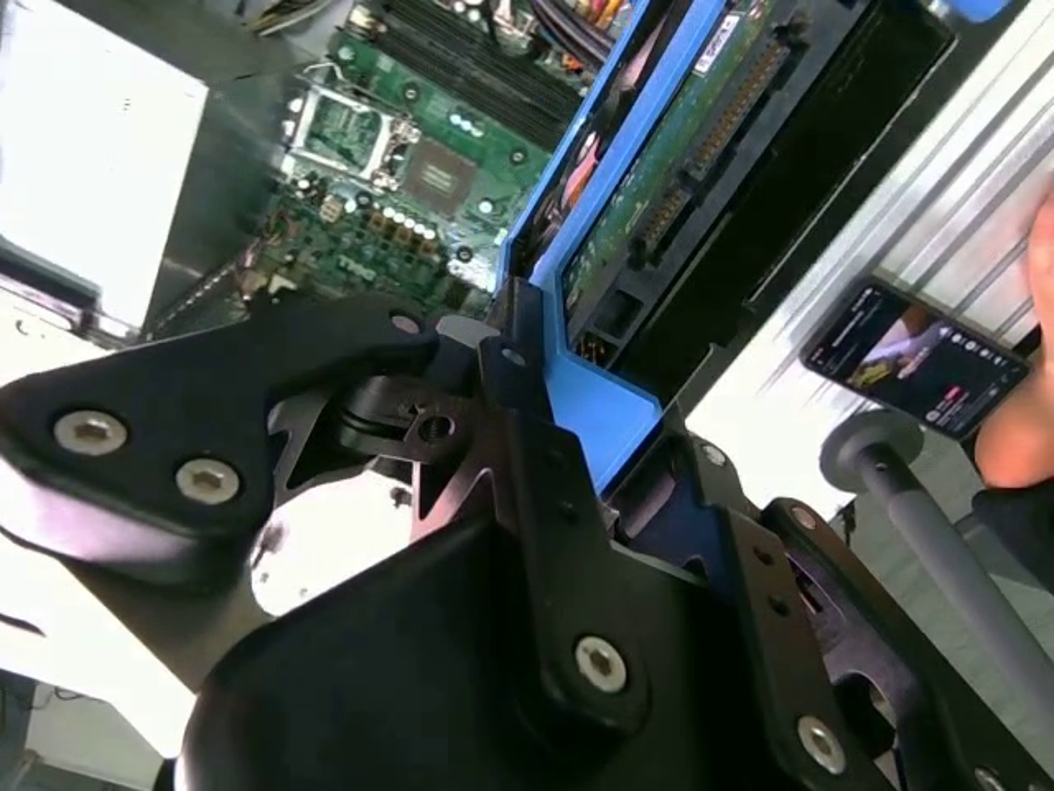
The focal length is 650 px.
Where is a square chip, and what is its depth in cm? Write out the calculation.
Location: (440, 177)
Edge pixels: (409, 164), (468, 193)
Apparent span = sqrt((468 - 409)^2 + (193 - 164)^2) = 66 px
Real span ≈ 4.2 cm
Depth = focal length * real span / apparent span = 650 * 4.2 / 66 = 41.4 cm
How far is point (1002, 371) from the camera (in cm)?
48.6
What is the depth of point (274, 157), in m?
0.398
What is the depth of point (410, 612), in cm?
6.7
